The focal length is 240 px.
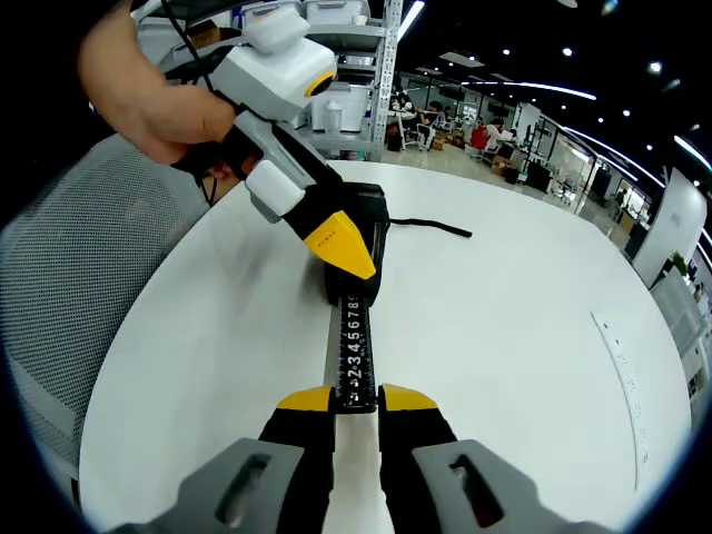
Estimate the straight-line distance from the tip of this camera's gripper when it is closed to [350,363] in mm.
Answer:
15

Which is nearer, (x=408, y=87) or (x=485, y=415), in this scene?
(x=485, y=415)

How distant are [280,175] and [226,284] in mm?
122

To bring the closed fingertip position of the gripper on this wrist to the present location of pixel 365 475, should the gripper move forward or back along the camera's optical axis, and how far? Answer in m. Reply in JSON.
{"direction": "back", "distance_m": 0.027}

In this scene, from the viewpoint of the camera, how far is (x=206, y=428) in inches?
4.05

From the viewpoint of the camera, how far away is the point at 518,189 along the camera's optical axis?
3.180 metres

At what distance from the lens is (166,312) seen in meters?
0.161

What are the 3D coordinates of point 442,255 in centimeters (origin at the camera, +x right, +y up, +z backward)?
(9.4, 2.3, -25.7)

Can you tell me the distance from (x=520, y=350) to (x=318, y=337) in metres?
0.174

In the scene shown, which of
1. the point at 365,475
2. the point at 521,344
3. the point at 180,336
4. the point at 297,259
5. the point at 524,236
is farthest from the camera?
the point at 524,236

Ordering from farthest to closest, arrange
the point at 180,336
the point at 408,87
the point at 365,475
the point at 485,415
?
the point at 408,87, the point at 180,336, the point at 485,415, the point at 365,475

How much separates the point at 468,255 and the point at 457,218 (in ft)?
0.315

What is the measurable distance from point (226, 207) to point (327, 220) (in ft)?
0.811

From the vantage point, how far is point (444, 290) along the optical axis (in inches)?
8.47

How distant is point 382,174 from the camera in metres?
0.443

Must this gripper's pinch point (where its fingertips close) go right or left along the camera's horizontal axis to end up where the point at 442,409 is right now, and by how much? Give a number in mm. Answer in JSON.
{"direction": "right", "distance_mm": 51}

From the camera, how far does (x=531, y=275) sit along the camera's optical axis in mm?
249

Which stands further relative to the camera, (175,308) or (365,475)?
(175,308)

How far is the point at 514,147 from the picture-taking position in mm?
3514

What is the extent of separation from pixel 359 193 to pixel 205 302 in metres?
0.162

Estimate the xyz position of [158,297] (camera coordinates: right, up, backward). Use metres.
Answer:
(-0.200, -0.022, -0.171)

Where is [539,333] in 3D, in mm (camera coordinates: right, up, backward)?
(180, -58, -182)

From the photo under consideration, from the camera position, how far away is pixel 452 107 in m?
4.277

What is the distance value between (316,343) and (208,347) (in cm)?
8.6

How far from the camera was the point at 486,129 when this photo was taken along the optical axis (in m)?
3.700

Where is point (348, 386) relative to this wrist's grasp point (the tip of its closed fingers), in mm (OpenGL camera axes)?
(-10, 1, 7)

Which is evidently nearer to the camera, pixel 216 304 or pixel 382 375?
pixel 382 375
